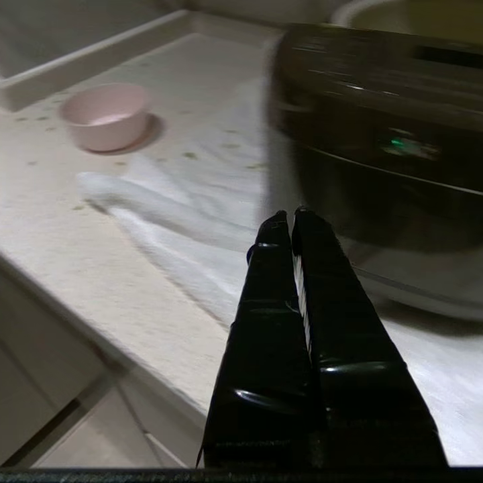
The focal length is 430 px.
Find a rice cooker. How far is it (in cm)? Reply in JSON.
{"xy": [463, 149], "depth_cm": 23.1}
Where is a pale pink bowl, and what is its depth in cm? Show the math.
Position in the image: (106, 133)
Endpoints: (66, 126), (147, 109)
Span in the image = √((147 − 66)² + (126 − 109)²) = 83 px
True span ≈ 10.4 cm
Depth = focal length × true span ÷ span in the image = 430 × 10.4 ÷ 83 = 53.9 cm
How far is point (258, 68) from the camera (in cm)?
75.0
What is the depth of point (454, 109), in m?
0.23
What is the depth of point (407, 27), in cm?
45.2
